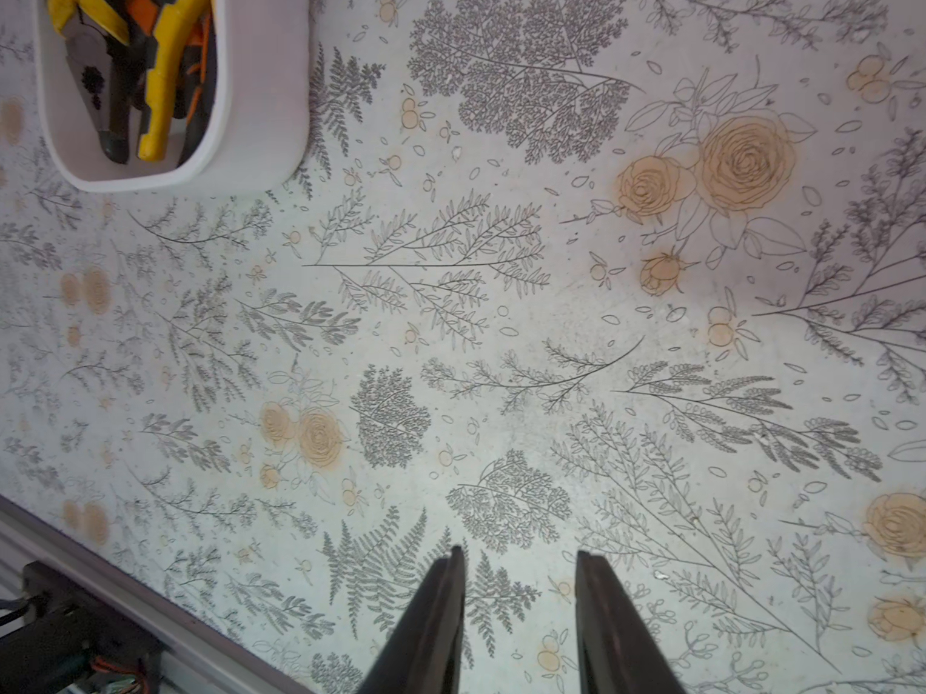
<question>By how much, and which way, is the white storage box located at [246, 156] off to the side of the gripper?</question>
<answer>left: 159 millimetres</answer>
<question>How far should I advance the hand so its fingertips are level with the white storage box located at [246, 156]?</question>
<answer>about 197 millimetres</answer>
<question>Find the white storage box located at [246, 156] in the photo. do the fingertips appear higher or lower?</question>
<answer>lower</answer>
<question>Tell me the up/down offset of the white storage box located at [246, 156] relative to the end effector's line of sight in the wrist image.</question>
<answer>up: 77 millimetres</answer>
